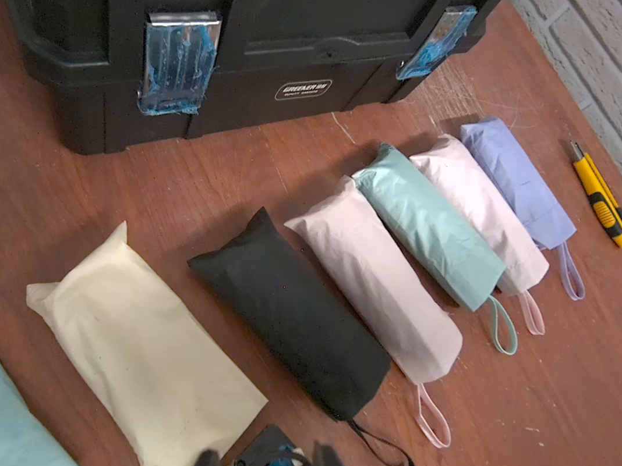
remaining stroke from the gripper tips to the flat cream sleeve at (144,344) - 14.9 cm.
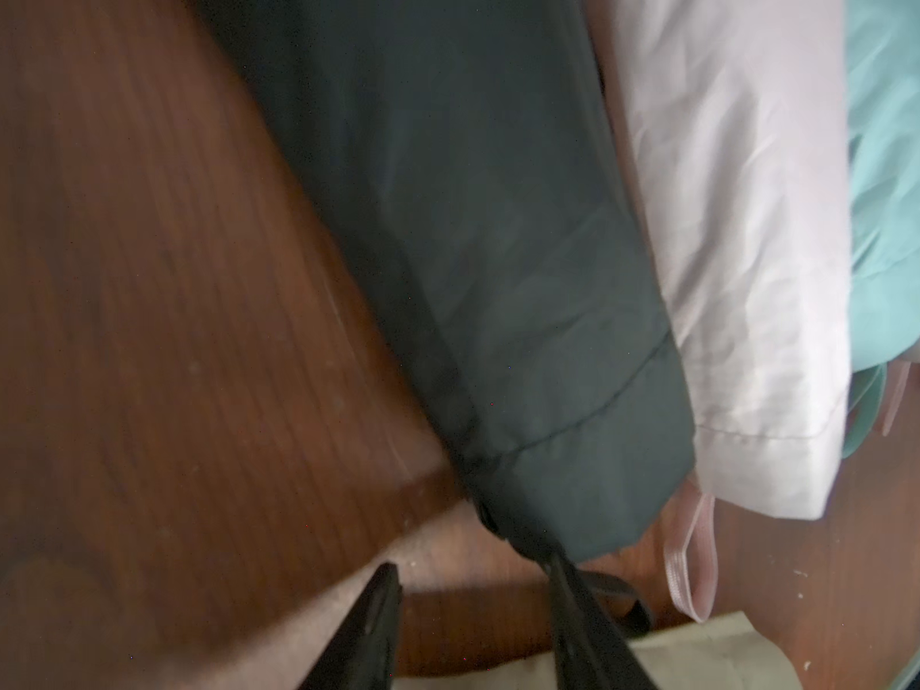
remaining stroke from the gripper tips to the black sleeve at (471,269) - 0.8 cm.
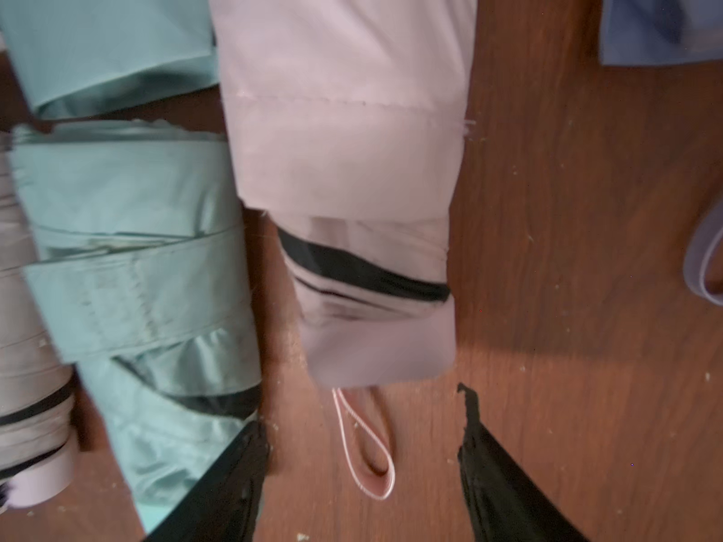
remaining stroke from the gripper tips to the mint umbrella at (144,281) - 1.8 cm.
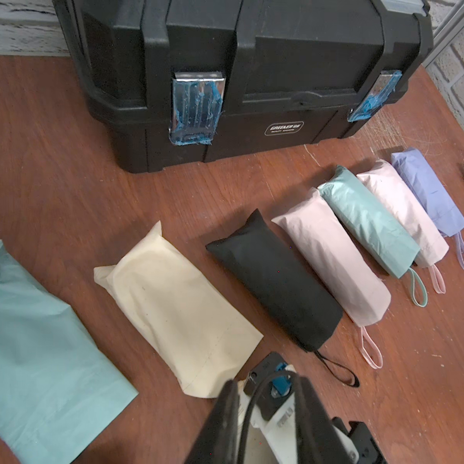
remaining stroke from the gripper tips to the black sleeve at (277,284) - 18.1 cm.
